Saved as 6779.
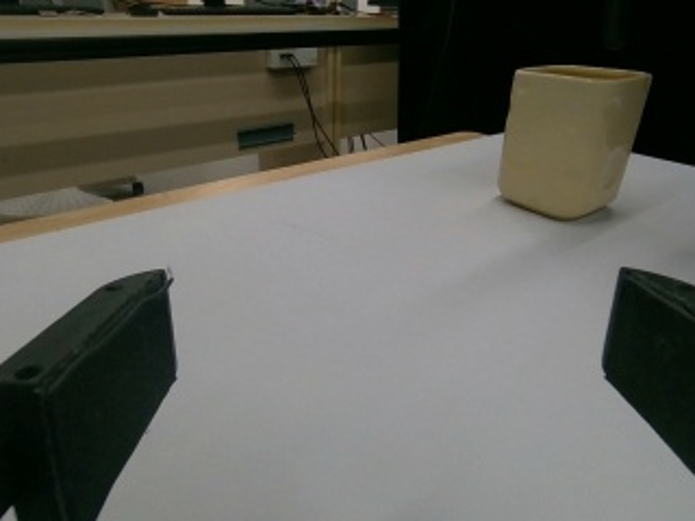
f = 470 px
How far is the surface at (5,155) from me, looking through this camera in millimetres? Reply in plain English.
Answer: The distance from the camera to the surface at (5,155) is 1159 millimetres.
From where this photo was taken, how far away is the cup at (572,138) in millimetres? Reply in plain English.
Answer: The camera is separated from the cup at (572,138) by 353 millimetres.
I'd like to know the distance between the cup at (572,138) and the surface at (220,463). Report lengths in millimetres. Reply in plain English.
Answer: distance from the cup at (572,138) to the surface at (220,463) is roughly 325 millimetres
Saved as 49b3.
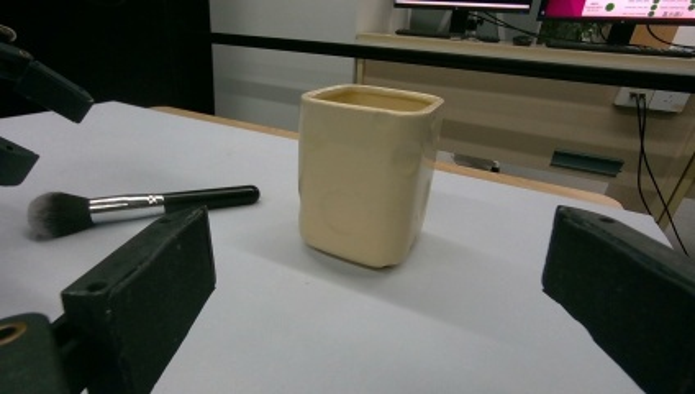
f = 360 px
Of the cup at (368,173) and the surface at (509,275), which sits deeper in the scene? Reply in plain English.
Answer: Of the cup at (368,173) and the surface at (509,275), the one sitting further away is the surface at (509,275).
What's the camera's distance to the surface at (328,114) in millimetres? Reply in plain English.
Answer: The surface at (328,114) appears at a camera distance of 207 millimetres.
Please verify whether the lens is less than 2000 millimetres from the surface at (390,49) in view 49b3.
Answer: Yes
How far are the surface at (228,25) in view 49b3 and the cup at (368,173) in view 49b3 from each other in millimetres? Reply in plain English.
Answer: The segment joining the surface at (228,25) in view 49b3 and the cup at (368,173) in view 49b3 has a length of 1626 millimetres.
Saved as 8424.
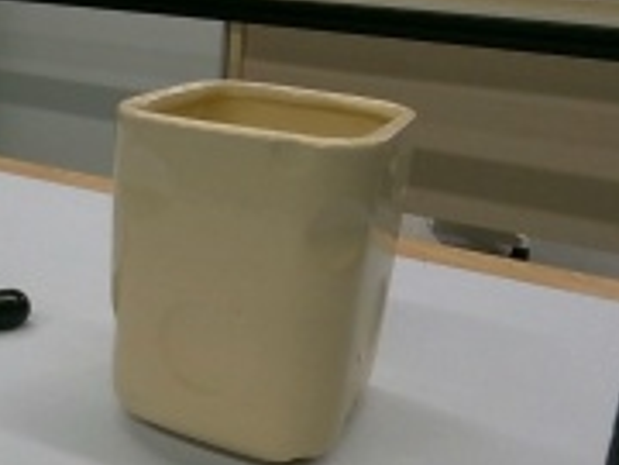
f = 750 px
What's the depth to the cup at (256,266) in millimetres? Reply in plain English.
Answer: The cup at (256,266) appears at a camera distance of 212 millimetres.
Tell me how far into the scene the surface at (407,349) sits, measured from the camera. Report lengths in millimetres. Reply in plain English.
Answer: In camera coordinates, the surface at (407,349) has a depth of 333 millimetres.
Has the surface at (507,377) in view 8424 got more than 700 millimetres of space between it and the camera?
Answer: No
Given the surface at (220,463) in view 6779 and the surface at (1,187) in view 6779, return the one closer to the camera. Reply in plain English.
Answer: Checking the surface at (220,463) in view 6779 against the surface at (1,187) in view 6779, the one with less depth is the surface at (220,463) in view 6779.
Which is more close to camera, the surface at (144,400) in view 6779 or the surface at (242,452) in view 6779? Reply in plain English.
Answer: Measured from the camera, the closer of the surface at (144,400) in view 6779 and the surface at (242,452) in view 6779 is the surface at (144,400) in view 6779.
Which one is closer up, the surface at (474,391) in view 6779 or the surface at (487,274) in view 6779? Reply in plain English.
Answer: Checking the surface at (474,391) in view 6779 against the surface at (487,274) in view 6779, the one with less depth is the surface at (474,391) in view 6779.
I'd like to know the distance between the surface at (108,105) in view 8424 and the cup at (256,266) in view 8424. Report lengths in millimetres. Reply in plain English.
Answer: From the surface at (108,105) in view 8424 to the cup at (256,266) in view 8424 it is 1528 millimetres.
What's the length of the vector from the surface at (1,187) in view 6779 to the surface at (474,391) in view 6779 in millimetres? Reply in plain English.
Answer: The straight-line distance between the surface at (1,187) in view 6779 and the surface at (474,391) in view 6779 is 1379 millimetres.
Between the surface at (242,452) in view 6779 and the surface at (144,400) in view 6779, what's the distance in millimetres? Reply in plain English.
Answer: The straight-line distance between the surface at (242,452) in view 6779 and the surface at (144,400) in view 6779 is 112 millimetres.
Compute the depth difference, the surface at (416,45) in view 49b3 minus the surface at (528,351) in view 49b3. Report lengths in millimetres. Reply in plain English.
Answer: The offset in depth of the surface at (416,45) in view 49b3 relative to the surface at (528,351) in view 49b3 is 1065 millimetres.
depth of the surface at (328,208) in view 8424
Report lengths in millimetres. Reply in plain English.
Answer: The surface at (328,208) in view 8424 sits 204 millimetres from the camera.
